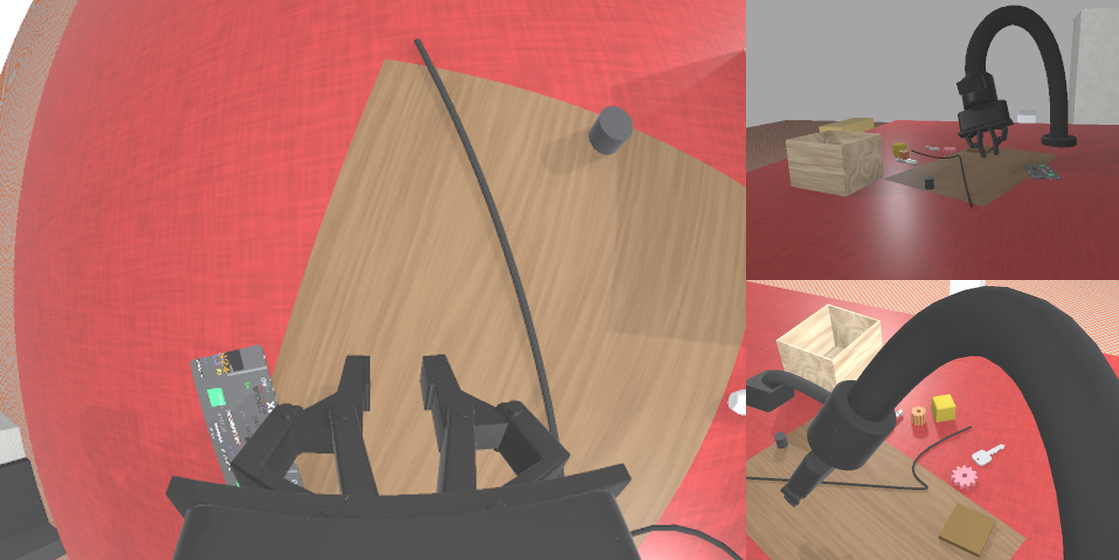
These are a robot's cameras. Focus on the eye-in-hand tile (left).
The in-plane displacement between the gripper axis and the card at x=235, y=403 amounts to 8.1 cm left and 6.2 cm down.
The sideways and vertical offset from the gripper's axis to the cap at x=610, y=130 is 8.9 cm right and 7.9 cm up.
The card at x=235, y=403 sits 18.2 cm from the camera.
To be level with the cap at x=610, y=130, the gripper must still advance 4.0 cm.
